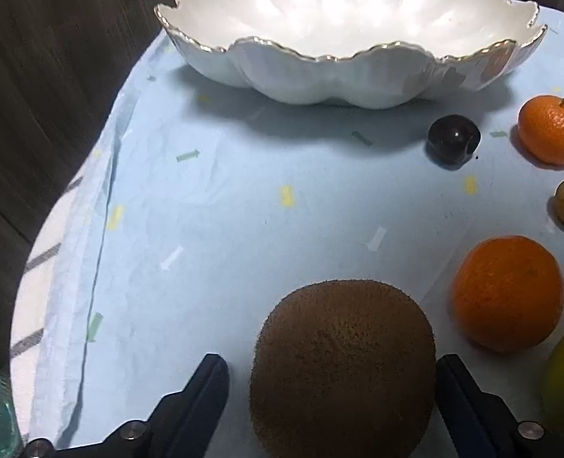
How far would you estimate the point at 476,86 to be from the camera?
0.565 feet

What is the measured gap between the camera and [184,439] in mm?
76

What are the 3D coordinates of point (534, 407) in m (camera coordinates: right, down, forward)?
(0.095, 0.067, 0.100)

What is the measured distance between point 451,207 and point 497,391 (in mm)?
92

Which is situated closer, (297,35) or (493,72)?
(493,72)

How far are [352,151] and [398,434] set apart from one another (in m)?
0.151

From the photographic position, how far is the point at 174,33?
17.0 cm

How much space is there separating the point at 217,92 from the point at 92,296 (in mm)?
165

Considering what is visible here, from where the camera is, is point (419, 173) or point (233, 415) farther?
point (419, 173)

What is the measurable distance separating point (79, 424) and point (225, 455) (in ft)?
0.227

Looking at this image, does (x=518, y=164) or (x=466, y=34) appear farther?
(x=466, y=34)

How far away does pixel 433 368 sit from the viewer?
0.091 m

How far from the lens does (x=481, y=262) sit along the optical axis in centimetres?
11.1

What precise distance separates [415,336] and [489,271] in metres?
0.041

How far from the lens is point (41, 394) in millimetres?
129

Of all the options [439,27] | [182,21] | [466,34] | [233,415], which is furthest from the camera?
[439,27]

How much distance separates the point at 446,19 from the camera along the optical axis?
0.268 metres

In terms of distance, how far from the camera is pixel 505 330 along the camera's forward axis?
100 millimetres

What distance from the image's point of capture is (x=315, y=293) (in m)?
0.100

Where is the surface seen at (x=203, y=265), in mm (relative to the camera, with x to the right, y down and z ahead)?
(-36, 16, 161)

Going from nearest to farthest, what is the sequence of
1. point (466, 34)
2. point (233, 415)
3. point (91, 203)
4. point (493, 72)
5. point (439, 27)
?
1. point (233, 415)
2. point (493, 72)
3. point (91, 203)
4. point (466, 34)
5. point (439, 27)

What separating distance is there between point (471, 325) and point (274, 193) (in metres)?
0.112

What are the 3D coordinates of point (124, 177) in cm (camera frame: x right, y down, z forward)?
(-9.8, -3.3, 20.6)
